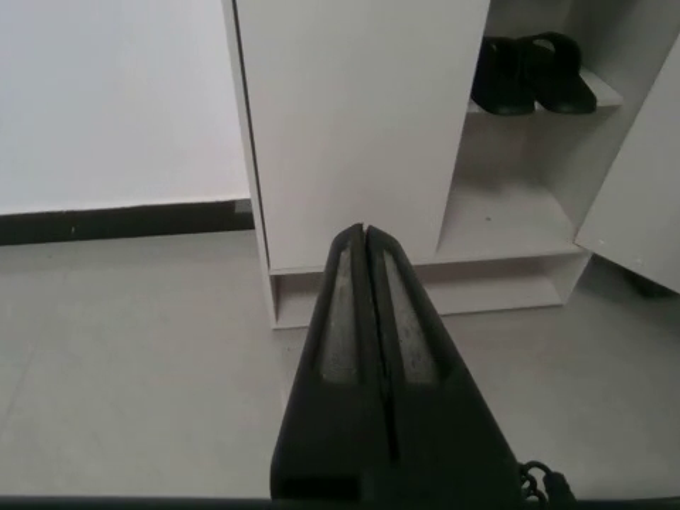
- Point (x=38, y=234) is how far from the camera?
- 35.1 inches, roughly.
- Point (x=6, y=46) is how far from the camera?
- 26.5 inches, roughly.
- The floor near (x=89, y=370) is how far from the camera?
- 28.5 inches, roughly.
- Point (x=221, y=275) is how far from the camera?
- 33.9 inches, roughly.
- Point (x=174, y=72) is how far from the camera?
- 28.6 inches, roughly.
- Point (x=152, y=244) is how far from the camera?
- 36.0 inches, roughly.
